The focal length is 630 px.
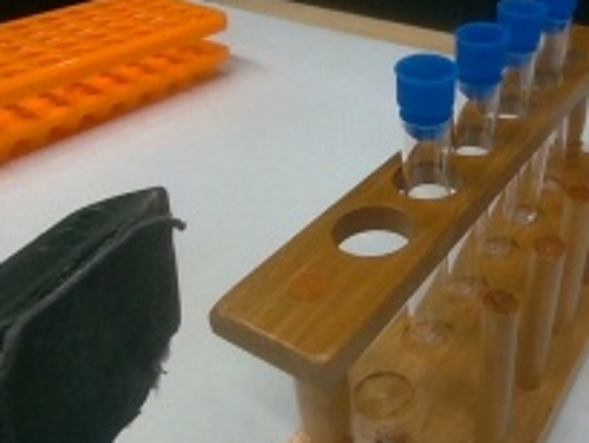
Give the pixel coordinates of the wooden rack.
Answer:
(455,251)

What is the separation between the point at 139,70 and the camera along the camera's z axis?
0.465m

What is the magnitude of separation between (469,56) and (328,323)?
8.7 centimetres

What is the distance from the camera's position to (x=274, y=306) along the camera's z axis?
0.496 feet

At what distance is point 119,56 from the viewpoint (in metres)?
0.436

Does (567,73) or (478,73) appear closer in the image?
(478,73)

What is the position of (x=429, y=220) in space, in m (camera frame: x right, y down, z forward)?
(0.037, 0.000, 0.169)

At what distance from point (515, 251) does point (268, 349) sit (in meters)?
0.156

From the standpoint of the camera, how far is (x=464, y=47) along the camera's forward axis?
0.561 feet

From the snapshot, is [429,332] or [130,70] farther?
[130,70]

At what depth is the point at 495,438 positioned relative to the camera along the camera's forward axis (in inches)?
6.98

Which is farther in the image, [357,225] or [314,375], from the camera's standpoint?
[357,225]

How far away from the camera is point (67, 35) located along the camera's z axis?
1.544 ft

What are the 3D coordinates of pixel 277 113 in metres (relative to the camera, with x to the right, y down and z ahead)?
(-0.011, -0.075, 0.439)

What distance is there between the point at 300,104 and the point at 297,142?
5.9cm

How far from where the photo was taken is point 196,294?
0.960ft

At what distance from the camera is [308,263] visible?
0.161 m

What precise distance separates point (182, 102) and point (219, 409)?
0.932 feet
